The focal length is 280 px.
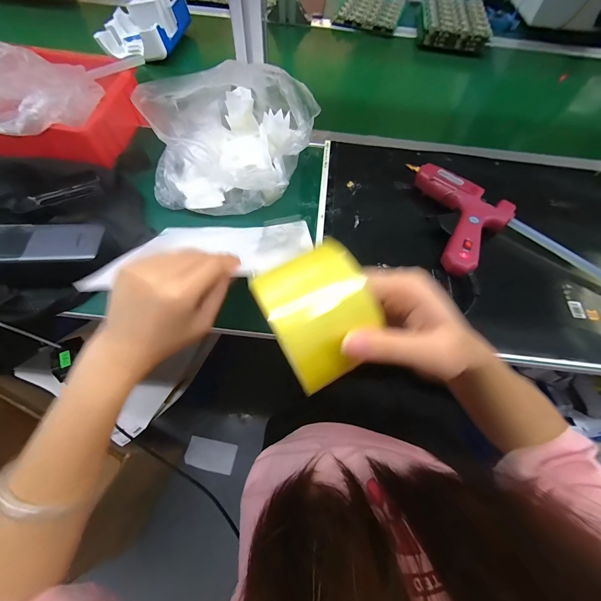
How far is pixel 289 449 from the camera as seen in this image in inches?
17.30

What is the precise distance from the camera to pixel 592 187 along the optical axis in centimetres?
47.1

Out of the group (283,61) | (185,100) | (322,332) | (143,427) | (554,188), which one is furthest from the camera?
(283,61)

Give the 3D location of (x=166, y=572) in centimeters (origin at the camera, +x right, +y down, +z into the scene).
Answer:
(-38.0, 77.1, 79.3)

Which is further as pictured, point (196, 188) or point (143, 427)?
point (143, 427)

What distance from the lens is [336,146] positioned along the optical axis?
47.9cm

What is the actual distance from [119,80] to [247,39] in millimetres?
210

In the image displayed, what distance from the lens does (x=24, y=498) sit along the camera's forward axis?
7.23 inches

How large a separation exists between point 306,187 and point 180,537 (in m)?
1.043

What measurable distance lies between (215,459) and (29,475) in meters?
0.835

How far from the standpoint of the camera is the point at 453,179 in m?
0.415

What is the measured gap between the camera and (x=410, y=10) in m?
0.733

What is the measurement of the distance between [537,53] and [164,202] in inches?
39.93

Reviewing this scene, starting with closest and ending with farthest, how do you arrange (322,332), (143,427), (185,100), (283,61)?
(322,332) < (185,100) < (143,427) < (283,61)

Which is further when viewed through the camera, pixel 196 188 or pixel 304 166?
pixel 304 166

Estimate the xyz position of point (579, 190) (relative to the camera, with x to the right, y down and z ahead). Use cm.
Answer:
(46.7, -18.5, 46.8)

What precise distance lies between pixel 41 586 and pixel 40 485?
6.9 centimetres

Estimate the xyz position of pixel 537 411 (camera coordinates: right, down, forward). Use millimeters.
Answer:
(194, 91, 230)

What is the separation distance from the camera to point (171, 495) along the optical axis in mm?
868

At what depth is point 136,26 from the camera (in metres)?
0.614

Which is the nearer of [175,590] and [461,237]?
[461,237]

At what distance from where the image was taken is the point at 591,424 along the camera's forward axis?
54.8cm

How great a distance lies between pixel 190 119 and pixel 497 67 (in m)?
0.976
